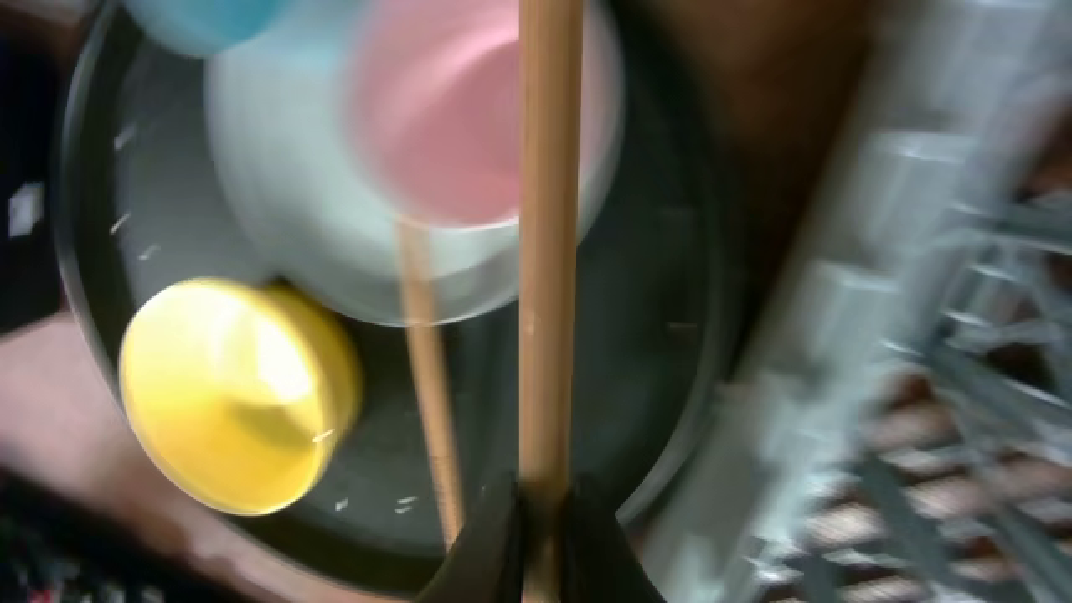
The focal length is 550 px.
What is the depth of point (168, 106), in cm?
28.8
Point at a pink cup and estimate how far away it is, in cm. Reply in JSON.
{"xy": [432, 106], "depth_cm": 18.9}
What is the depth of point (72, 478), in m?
0.385
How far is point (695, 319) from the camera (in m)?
0.233
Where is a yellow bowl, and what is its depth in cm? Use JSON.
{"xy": [240, 374], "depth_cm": 31.2}
